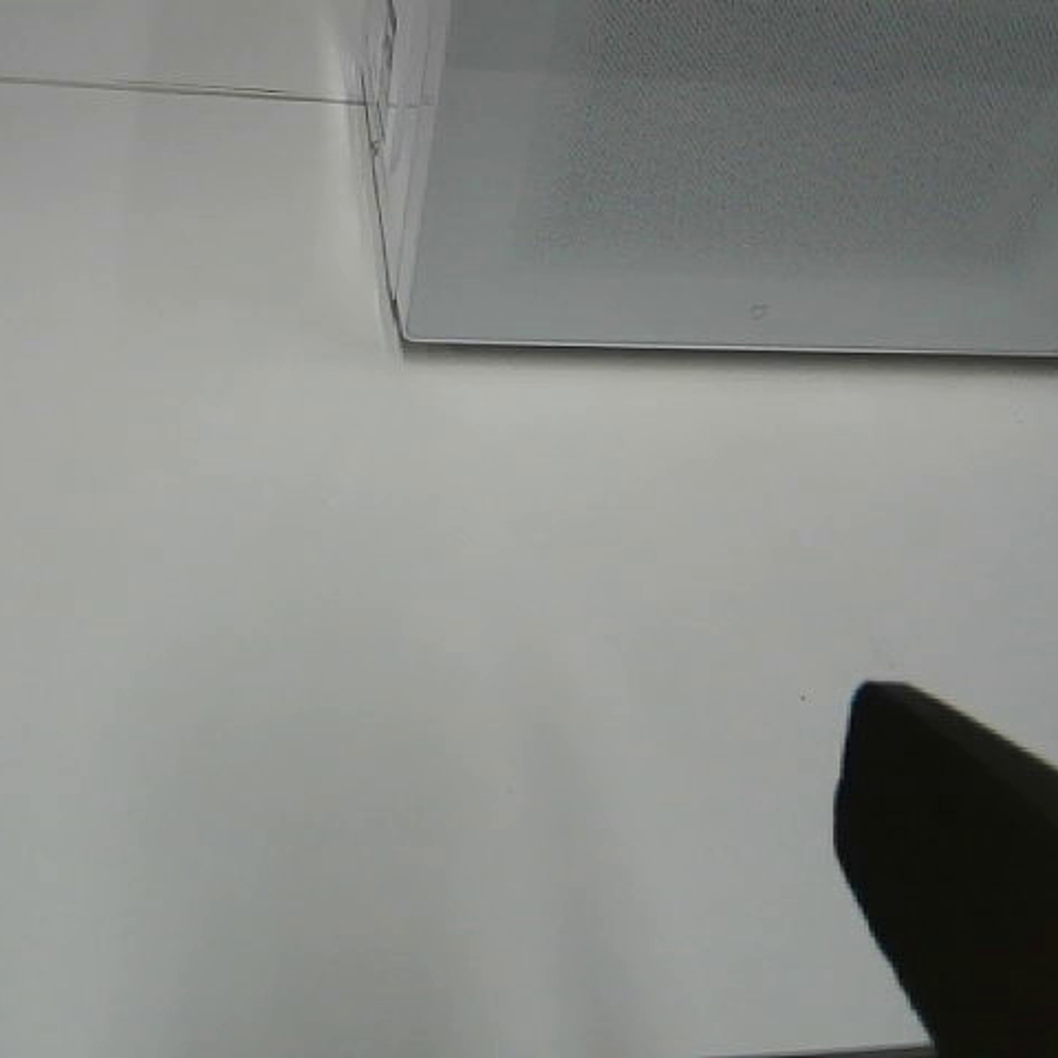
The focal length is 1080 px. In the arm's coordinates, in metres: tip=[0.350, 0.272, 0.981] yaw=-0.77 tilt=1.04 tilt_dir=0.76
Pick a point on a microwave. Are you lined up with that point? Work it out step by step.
Microwave: at (743, 177)
Spot straight below the gripper: below the picture
Error right in the picture ≈ 0.157 m
Error up in the picture ≈ 0.336 m
Picture right, in the arm's axes = (cos(yaw), sin(yaw)) = (cos(-0.77), sin(-0.77)) = (0.718, -0.696)
Picture up, in the arm's axes = (-sin(yaw), cos(yaw)) = (0.696, 0.718)
Move = error right · picture right + error up · picture up = 0.157 · (0.718, -0.696) + 0.336 · (0.696, 0.718) = (0.347, 0.132) m
New position = tip + move = (0.350, 0.272) + (0.347, 0.132) = (0.697, 0.404) m
Distance to move = √(0.347² + 0.132²) = 0.371 m
Lined up (within 0.02 m)? 0.371 ≥ 0.02, so no
